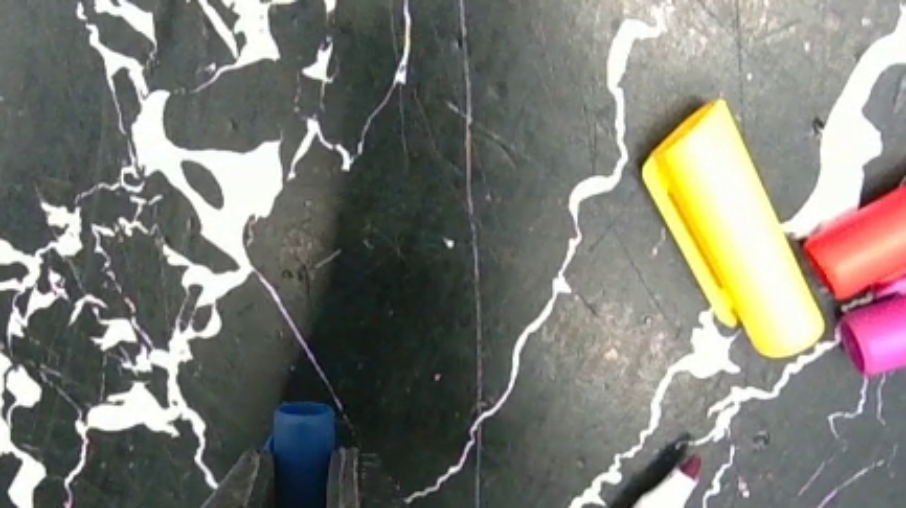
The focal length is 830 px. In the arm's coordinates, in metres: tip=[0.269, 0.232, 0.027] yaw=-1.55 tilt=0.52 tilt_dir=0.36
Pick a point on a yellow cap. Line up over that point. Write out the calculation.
Yellow cap: at (699, 176)
Going straight down, the gripper lands at: (306, 466)
Error right in the image: about 0.060 m
Error up in the image: about 0.053 m
Image right, in the arm's axes = (cos(yaw), sin(yaw)) = (cos(-1.55), sin(-1.55)) = (0.021, -1.000)
Image up, in the arm's axes = (-sin(yaw), cos(yaw)) = (1.000, 0.021)
Move = error right * image right + error up * image up = 0.060 * (0.021, -1.000) + 0.053 * (1.000, 0.021) = (0.054, -0.059) m
New position = tip + move = (0.269, 0.232) + (0.054, -0.059) = (0.323, 0.173) m
Distance to move = sqrt(0.054^2 + (-0.059)^2) = 0.080 m
Lined up before the move (within 0.02 m)? 0.080 >= 0.02, so no
